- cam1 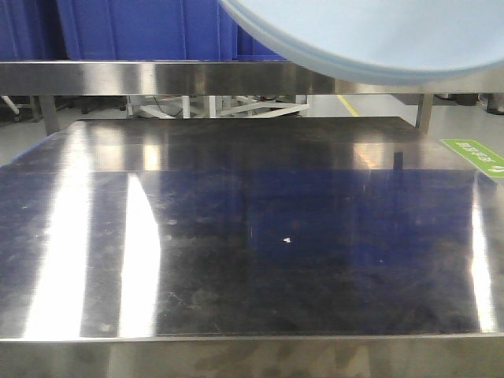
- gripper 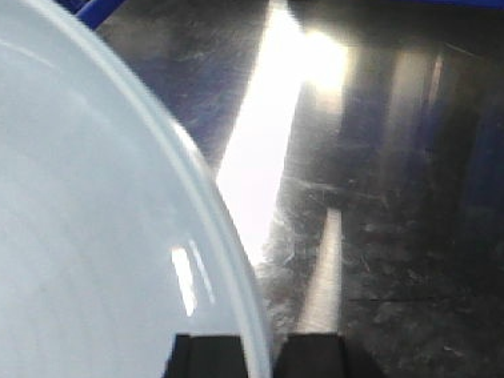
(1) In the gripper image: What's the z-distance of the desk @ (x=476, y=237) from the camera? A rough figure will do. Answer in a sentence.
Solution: I'd estimate 0.42 m.
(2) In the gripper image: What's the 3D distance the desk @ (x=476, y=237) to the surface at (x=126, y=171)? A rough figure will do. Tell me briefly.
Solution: roughly 0.33 m
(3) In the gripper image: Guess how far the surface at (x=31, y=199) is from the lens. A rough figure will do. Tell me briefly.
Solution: 0.16 m.
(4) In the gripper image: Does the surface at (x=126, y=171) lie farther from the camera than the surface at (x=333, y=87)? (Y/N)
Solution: N
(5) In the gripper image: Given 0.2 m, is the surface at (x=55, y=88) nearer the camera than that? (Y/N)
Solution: Y
